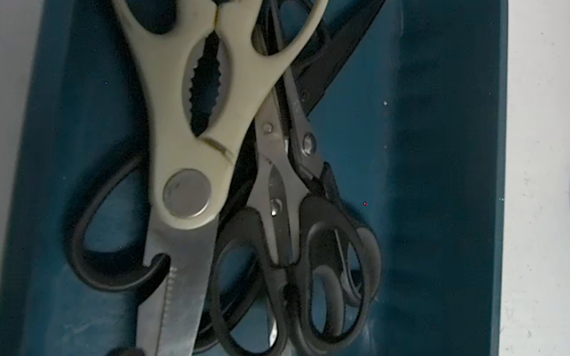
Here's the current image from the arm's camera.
Operator: Estimate, in the real 3D scene, the distance from the point at (x=109, y=14) to the cream shears at (x=198, y=87).
A. 0.038 m B. 0.027 m C. 0.054 m
Robot: A
Operator: Estimate, in the real 3D scene, the distance from the point at (x=387, y=80) to the storage box at (x=445, y=116).
A. 0.010 m B. 0.038 m C. 0.020 m
Robot: B
Operator: Estimate, in the real 3D scene, the distance from the point at (x=129, y=120) to the point at (x=328, y=275).
A. 0.274 m B. 0.134 m C. 0.192 m D. 0.094 m
Robot: D
Operator: Estimate, in the real 3D scene, the distance from the point at (x=300, y=289) to the point at (x=242, y=221).
A. 0.020 m B. 0.031 m
Robot: B
Operator: Tell me the distance between the camera and the storage box at (x=445, y=116).
A. 0.212 m B. 0.114 m
Robot: A
Operator: Which is the more distant of the point at (x=328, y=275) and the point at (x=387, y=80)?
A. the point at (x=328, y=275) B. the point at (x=387, y=80)
Robot: B
Operator: Depth estimate for the cream shears at (x=198, y=87), please.
A. 0.185 m B. 0.344 m C. 0.638 m D. 0.100 m
Robot: A
